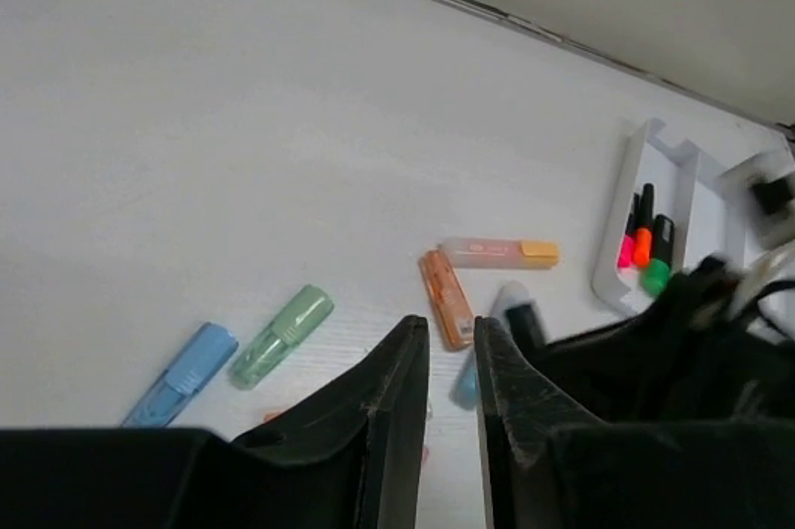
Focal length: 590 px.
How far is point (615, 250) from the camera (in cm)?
56.4
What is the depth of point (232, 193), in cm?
44.0
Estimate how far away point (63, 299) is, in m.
0.358
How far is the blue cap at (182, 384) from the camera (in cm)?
35.7
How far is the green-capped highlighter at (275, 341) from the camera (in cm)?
39.5
